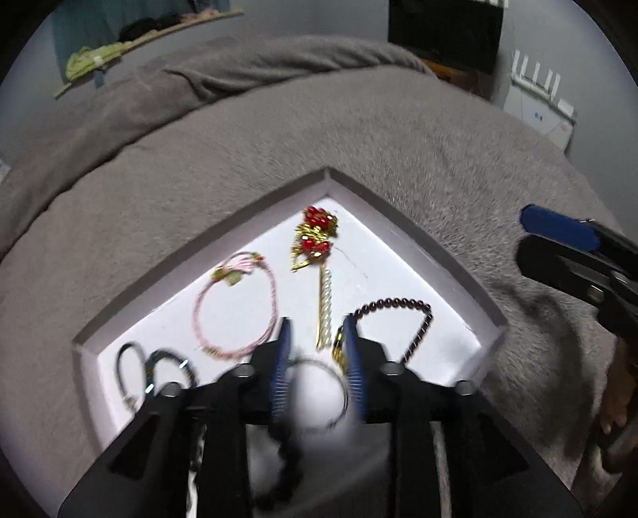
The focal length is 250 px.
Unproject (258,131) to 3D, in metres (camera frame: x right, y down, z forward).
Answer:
(-0.092, -0.200, 0.327)

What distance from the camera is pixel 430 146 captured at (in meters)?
0.287

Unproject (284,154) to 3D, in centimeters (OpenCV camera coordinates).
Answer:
(-4.3, -13.8, 28.6)

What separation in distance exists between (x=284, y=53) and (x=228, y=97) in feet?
0.623

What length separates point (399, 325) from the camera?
15.7 cm

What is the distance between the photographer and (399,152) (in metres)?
0.279

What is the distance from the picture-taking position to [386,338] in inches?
6.01

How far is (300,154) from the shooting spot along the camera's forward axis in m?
0.283

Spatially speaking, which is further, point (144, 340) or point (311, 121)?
point (311, 121)

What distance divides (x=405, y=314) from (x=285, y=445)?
0.118 meters

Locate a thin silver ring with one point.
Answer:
[341,381]

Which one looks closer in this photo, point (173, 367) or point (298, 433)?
point (298, 433)

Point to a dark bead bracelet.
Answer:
(415, 319)

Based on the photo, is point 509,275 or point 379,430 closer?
point 379,430

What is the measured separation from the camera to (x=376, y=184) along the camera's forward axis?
0.243m

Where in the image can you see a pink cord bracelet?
(235, 303)

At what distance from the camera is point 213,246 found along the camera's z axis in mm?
181

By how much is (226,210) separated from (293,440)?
213 mm

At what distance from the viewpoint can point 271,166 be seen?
0.271 m

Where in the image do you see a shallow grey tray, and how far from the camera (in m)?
(399, 223), 0.172 m

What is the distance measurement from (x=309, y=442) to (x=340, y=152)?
0.296 metres
